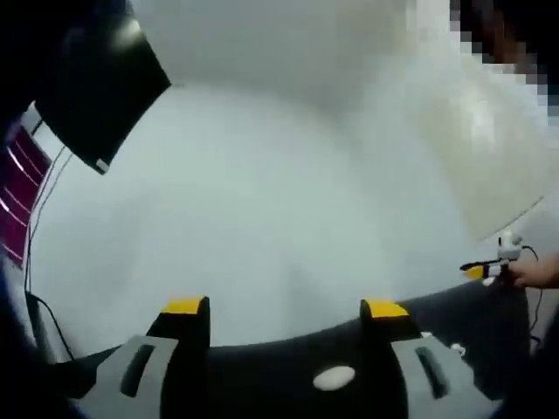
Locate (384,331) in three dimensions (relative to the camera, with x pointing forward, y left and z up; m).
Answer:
(0.062, -0.044, -0.052)

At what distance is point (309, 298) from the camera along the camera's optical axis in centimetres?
69.6

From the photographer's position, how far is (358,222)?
3.290ft

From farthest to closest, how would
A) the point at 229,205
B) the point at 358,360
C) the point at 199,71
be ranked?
1. the point at 199,71
2. the point at 229,205
3. the point at 358,360

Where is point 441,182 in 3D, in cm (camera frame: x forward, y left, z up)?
(64.7, -75.0, 15.7)

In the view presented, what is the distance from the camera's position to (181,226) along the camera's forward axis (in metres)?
0.622

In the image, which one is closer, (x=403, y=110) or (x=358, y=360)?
(x=358, y=360)

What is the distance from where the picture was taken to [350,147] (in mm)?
1300

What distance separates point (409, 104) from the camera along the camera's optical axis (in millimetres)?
765

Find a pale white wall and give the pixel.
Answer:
(288, 192)

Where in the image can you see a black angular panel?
(100, 87)

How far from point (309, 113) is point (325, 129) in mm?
210

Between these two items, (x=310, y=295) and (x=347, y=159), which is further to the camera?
(x=347, y=159)

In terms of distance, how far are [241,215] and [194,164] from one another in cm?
33.5

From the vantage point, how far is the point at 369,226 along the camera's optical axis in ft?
3.357

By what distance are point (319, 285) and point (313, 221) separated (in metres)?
0.299

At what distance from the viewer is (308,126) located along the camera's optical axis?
124.2 centimetres

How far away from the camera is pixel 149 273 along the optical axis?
1.632 feet

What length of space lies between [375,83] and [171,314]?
5.075 feet
